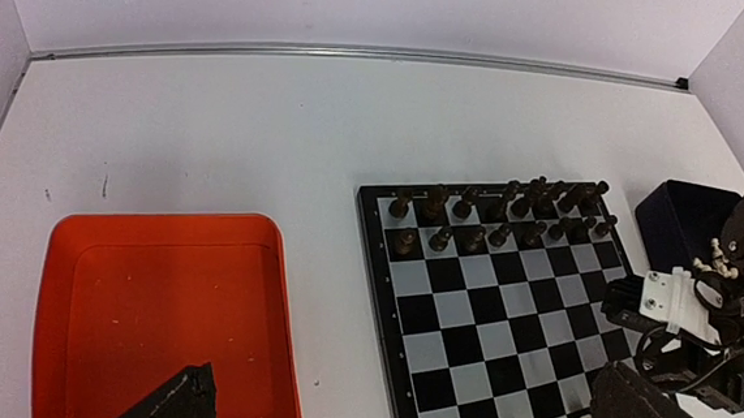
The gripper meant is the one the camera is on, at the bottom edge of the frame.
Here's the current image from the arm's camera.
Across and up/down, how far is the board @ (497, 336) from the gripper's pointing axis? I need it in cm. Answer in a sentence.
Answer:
The alignment correction needed for the board @ (497, 336) in the tool frame is 7.8 centimeters to the right and 18.9 centimeters down.
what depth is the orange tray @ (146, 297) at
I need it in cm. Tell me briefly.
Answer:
30.6 centimeters from the camera.
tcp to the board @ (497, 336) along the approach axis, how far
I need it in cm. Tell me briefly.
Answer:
Close to 19.6 centimeters.
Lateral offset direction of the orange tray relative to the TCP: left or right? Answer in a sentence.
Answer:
It's left for the orange tray.
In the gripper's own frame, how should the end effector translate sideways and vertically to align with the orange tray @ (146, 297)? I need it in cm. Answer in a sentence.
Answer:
The gripper should go 20.8 centimeters to the left and 13.6 centimeters down.
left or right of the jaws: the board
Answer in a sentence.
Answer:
That's right.
